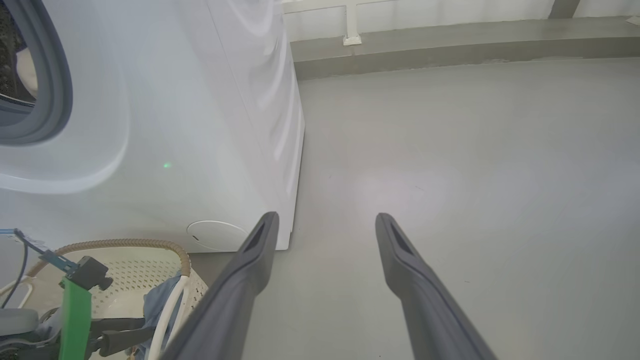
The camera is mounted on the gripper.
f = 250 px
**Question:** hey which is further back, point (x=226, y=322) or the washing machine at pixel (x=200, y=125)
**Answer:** The washing machine at pixel (x=200, y=125)

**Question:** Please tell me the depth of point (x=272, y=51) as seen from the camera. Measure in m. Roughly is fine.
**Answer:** 0.43 m

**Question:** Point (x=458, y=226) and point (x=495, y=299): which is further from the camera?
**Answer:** Point (x=458, y=226)

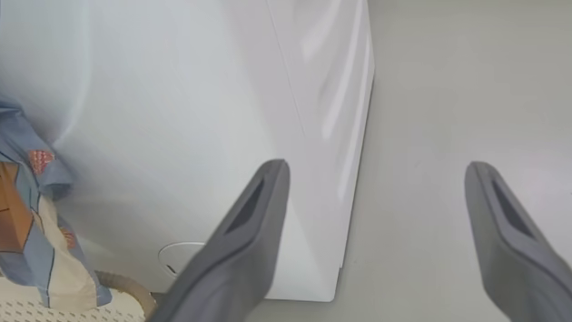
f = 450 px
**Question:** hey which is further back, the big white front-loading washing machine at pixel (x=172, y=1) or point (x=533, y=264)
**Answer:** The big white front-loading washing machine at pixel (x=172, y=1)

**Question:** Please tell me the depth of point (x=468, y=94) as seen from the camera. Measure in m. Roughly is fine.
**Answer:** 0.69 m

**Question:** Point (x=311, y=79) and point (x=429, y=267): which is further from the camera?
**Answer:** Point (x=429, y=267)

